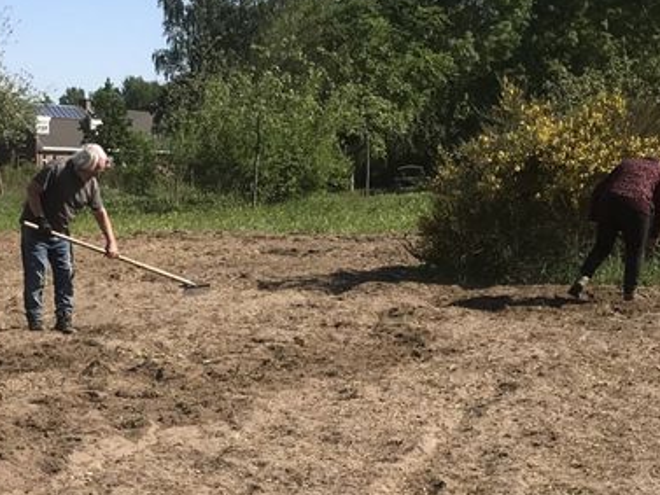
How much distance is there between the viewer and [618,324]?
9537 millimetres

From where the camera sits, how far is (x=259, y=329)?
919cm

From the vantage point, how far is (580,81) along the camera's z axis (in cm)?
1736

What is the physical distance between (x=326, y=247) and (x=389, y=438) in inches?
434

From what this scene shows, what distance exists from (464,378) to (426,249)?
537cm

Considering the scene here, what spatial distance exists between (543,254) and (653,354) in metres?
3.76

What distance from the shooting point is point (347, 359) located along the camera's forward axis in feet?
26.6

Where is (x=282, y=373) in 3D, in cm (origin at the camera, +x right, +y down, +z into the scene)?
(-31, 81, 761)

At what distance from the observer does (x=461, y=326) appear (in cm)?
941

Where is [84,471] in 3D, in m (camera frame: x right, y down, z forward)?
(-1.11, 1.01, 5.29)

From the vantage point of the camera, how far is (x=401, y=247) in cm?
1626

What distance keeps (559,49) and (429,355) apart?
34.4 meters

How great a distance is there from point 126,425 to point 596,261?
5.80 meters

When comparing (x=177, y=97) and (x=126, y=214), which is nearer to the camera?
(x=126, y=214)

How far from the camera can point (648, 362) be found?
26.4 ft

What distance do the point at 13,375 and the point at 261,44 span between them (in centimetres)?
3968

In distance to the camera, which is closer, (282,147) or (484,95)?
(282,147)

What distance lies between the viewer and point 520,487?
205 inches

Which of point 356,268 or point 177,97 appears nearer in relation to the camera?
point 356,268

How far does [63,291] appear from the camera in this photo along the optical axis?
9114 mm

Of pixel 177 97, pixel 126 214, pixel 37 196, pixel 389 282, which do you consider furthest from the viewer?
pixel 177 97

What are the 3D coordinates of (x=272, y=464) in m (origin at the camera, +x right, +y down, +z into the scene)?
(-0.27, 1.01, 5.47)

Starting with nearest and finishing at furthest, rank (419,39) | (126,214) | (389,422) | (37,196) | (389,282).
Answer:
(389,422) < (37,196) < (389,282) < (126,214) < (419,39)
